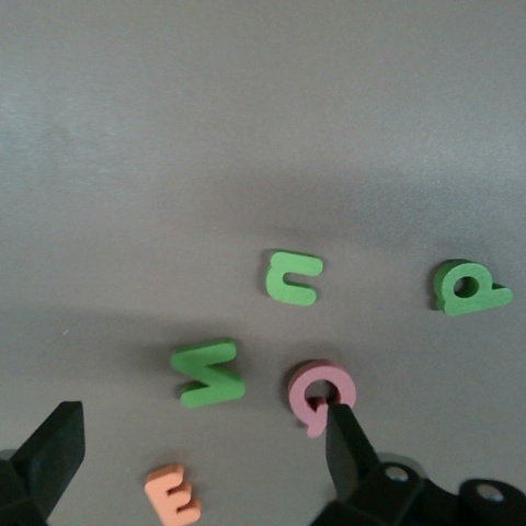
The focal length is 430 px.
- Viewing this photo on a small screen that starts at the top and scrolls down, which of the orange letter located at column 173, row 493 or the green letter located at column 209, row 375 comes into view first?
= the green letter
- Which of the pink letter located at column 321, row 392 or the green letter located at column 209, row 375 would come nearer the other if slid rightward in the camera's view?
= the green letter
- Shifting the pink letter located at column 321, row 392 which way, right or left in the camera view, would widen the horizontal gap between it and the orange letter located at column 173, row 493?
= right
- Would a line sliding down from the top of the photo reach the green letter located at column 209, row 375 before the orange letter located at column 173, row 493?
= yes
